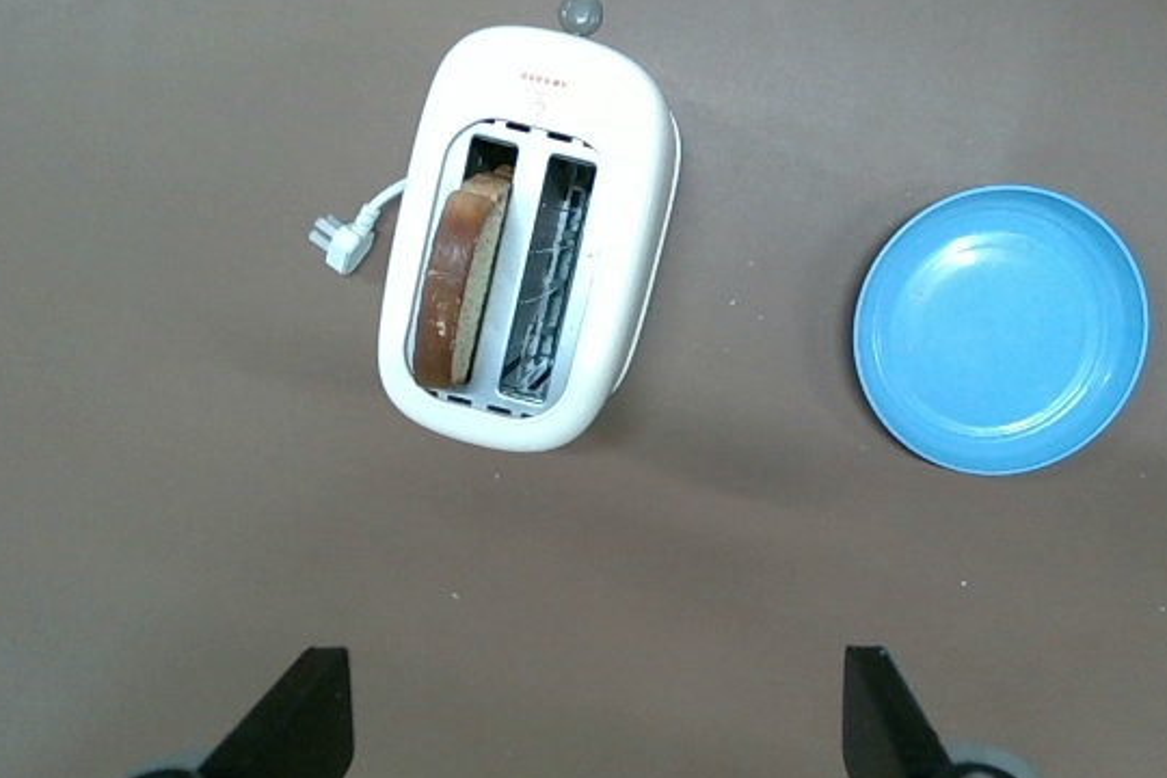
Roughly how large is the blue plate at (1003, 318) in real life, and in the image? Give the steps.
Real size ≈ 19.6 cm
Edge pixels: (854, 330), (1146, 330)
Size in the image = 1146 - 854 = 292 px
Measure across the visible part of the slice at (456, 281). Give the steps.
Real size ≈ 10.7 cm
Edge pixels: (433, 387), (481, 174)
Size in the image = sqrt((481 - 433)^2 + (387 - 174)^2) = 218 px
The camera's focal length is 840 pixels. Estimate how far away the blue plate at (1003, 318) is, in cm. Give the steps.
Distance from the camera = focal length * real size / size in the image = 840 * 19.6 / 292 = 56.4 cm
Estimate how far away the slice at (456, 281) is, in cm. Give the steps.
Distance from the camera = focal length * real size / size in the image = 840 * 10.7 / 218 = 41.2 cm
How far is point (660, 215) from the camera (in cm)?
47.5
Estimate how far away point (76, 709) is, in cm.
66.7
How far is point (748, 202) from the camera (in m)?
0.583
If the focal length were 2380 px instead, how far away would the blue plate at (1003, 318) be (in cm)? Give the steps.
Distance from the camera = focal length * real size / size in the image = 2380 * 19.6 / 292 = 159.8 cm
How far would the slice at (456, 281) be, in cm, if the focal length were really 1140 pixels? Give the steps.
Distance from the camera = focal length * real size / size in the image = 1140 * 10.7 / 218 = 56.0 cm
